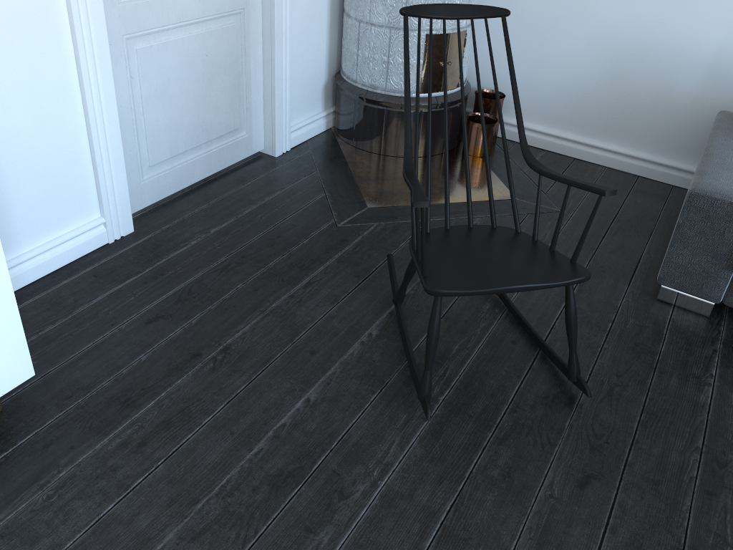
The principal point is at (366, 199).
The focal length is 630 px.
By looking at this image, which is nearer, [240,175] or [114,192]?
[114,192]

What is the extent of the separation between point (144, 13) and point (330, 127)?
4.79ft

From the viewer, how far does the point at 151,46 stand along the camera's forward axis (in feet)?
8.19

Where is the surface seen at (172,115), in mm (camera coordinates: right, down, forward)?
(-834, -361, 2705)

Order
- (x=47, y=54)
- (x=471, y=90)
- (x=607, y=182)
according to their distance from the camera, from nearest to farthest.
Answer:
(x=47, y=54) < (x=607, y=182) < (x=471, y=90)

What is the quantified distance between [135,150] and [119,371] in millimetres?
1004

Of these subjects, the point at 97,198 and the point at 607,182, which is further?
the point at 607,182

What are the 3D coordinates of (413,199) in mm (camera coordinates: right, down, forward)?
(125, -1, 1678)

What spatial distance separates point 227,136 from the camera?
3063 mm

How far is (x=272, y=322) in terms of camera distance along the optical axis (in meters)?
2.17

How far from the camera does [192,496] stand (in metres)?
1.58

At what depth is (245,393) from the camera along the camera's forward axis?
1.88 metres

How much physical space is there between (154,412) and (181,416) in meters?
0.08

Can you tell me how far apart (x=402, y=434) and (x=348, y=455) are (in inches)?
6.8

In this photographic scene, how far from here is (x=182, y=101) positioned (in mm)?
2729

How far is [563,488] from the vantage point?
1665 millimetres

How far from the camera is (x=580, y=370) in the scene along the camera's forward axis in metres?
2.06

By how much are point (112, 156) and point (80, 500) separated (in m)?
1.27

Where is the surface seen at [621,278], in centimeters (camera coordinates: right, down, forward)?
(103, 32, 254)

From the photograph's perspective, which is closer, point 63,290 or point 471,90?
point 63,290

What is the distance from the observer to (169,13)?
252 centimetres

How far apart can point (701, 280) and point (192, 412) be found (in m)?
1.81

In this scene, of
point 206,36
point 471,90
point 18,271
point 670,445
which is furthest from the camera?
point 471,90
